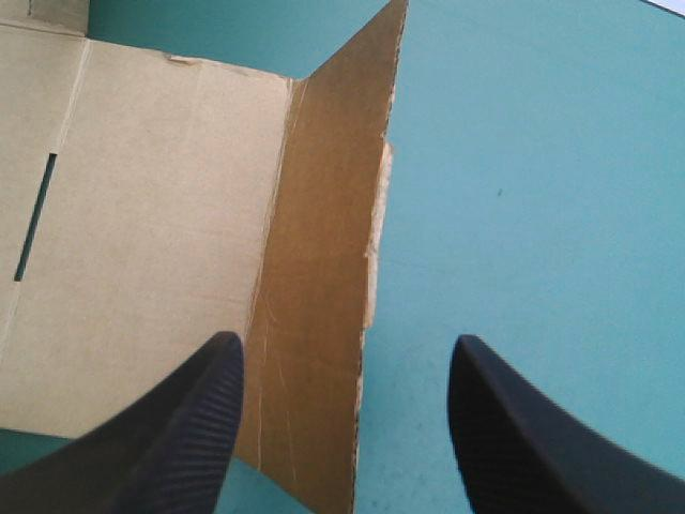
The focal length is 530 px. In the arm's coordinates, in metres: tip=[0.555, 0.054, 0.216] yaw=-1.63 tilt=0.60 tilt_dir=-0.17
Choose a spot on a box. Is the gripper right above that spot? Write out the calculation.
Box: at (188, 198)
Going straight down, the gripper lands at: (321, 363)
Gap right in the picture ≈ -0.066 m
Gap up in the picture ≈ 0.076 m
Picture right, in the arm's axes = (cos(yaw), sin(yaw)) = (cos(-1.63), sin(-1.63)) = (-0.059, -0.998)
Picture up, in the arm's axes = (-sin(yaw), cos(yaw)) = (0.998, -0.059)
Move = gap right · picture right + gap up · picture up = -0.066 · (-0.059, -0.998) + 0.076 · (0.998, -0.059) = (0.080, 0.061) m
Target = tip + move = (0.555, 0.054) + (0.080, 0.061) = (0.635, 0.115) m
Length of the move = √(0.080² + 0.061²) = 0.101 m
Lined up (within 0.02 m)? 0.101 ≥ 0.02, so no
